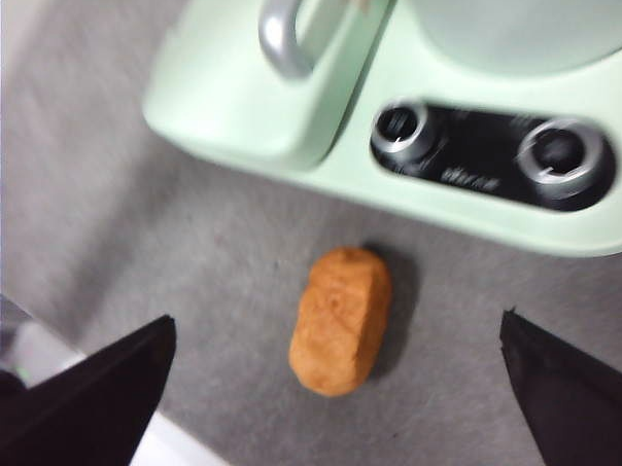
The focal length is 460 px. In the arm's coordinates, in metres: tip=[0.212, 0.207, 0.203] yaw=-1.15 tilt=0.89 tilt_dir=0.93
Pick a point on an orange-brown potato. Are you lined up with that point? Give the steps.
Orange-brown potato: at (346, 296)
Where the gripper would land if lowered vertically: (500, 369)
Gap right in the image ≈ -0.074 m
Gap up in the image ≈ 0.040 m
Image right, in the arm's axes = (cos(yaw), sin(yaw)) = (cos(-1.15), sin(-1.15)) = (0.408, -0.913)
Image up, in the arm's axes = (-sin(yaw), cos(yaw)) = (0.913, 0.408)
Move = gap right * image right + gap up * image up = -0.074 * (0.408, -0.913) + 0.040 * (0.913, 0.408) = (0.006, 0.084) m
New position = tip + move = (0.212, 0.207) + (0.006, 0.084) = (0.218, 0.291) m
Length of the move = sqrt(0.006^2 + 0.084^2) = 0.084 m
Lined up (within 0.02 m)? 0.084 >= 0.02, so no
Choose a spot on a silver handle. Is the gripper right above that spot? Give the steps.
Silver handle: at (278, 38)
Where the gripper would land if lowered vertically: (500, 369)
Gap right in the image ≈ -0.076 m
Gap up in the image ≈ 0.178 m
Image right, in the arm's axes = (cos(yaw), sin(yaw)) = (cos(-1.15), sin(-1.15)) = (0.408, -0.913)
Image up, in the arm's axes = (-sin(yaw), cos(yaw)) = (0.913, 0.408)
Move = gap right * image right + gap up * image up = -0.076 * (0.408, -0.913) + 0.178 * (0.913, 0.408) = (0.132, 0.142) m
New position = tip + move = (0.212, 0.207) + (0.132, 0.142) = (0.344, 0.349) m
Length of the move = sqrt(0.132^2 + 0.142^2) = 0.194 m
Lined up (within 0.02 m)? 0.194 >= 0.02, so no
